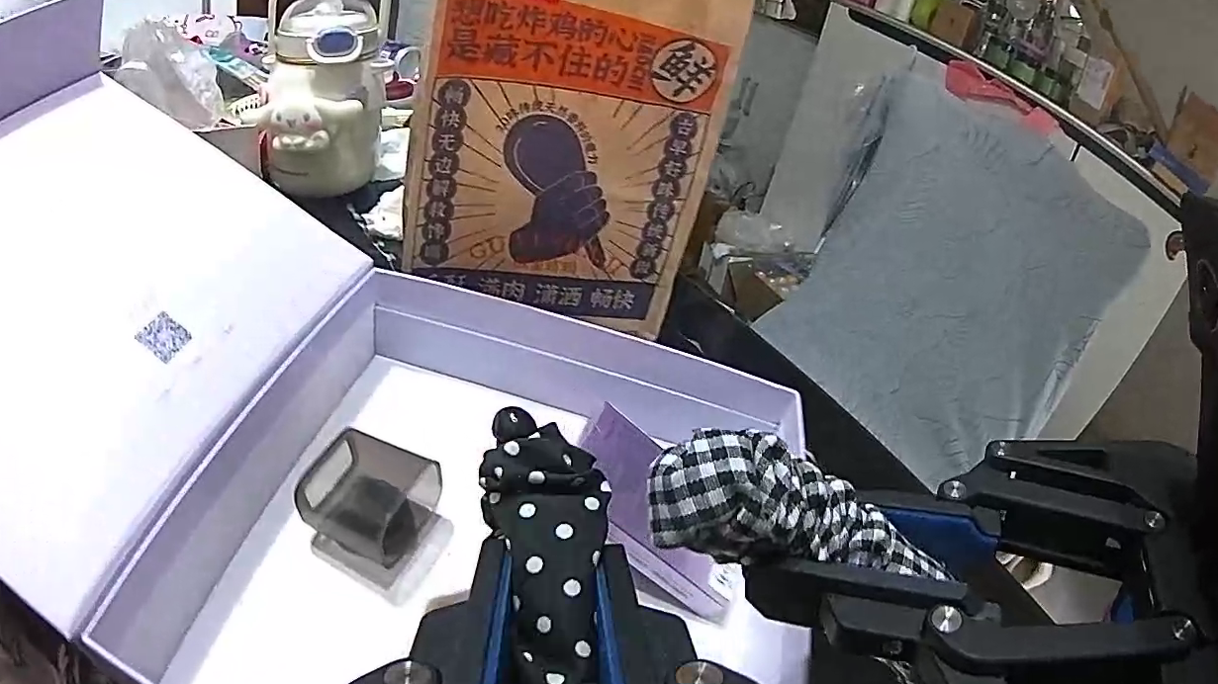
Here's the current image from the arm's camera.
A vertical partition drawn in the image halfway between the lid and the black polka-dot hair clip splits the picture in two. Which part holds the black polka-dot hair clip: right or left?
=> right
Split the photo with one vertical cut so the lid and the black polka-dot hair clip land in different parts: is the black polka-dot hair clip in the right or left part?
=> right
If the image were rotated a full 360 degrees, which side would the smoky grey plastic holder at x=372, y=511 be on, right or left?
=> left
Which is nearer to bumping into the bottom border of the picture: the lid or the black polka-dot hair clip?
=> the black polka-dot hair clip
